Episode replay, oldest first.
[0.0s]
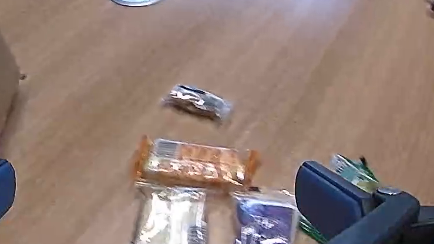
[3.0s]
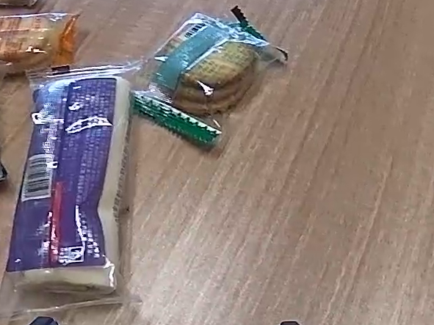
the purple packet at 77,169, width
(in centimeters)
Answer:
4.7
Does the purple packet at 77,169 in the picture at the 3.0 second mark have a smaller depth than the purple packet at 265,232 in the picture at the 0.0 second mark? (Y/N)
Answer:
Y.
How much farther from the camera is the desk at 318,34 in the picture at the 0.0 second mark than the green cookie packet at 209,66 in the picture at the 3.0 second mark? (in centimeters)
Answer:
22.9
